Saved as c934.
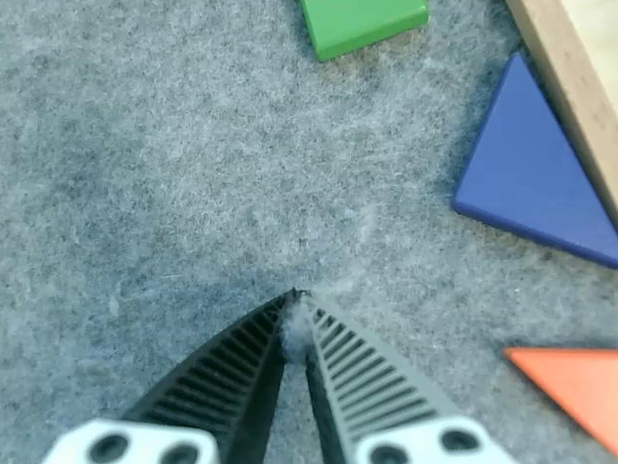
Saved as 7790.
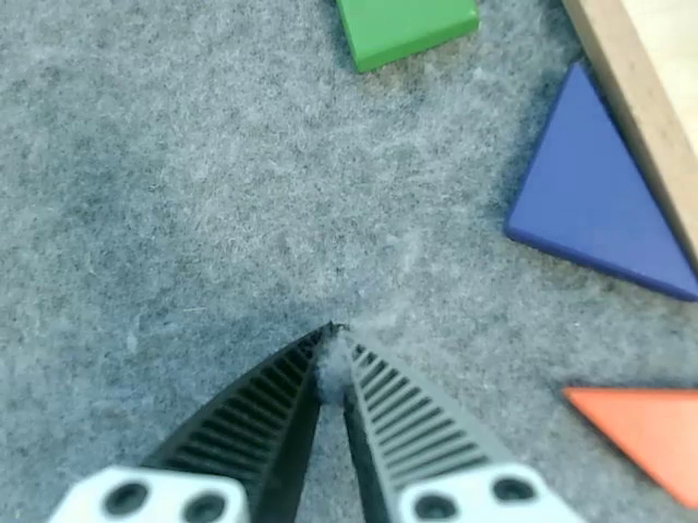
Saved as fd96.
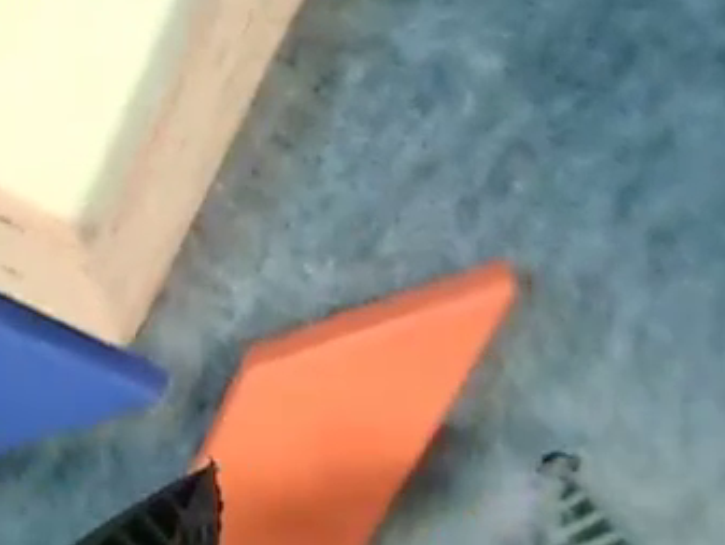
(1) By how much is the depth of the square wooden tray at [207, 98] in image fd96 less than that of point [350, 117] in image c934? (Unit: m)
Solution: 0.029m
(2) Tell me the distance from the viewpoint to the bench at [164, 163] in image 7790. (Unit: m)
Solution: about 0.149m
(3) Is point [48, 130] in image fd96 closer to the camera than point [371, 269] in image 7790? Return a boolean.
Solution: true
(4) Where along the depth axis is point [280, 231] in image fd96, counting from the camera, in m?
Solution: about 0.122m
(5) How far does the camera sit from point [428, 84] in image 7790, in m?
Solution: about 0.137m
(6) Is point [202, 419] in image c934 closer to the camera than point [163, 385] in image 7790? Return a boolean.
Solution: true
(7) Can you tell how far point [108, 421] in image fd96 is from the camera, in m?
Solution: about 0.130m
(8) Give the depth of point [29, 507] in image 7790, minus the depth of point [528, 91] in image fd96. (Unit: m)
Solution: 0.028m
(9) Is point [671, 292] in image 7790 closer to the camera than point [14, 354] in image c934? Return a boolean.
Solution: true
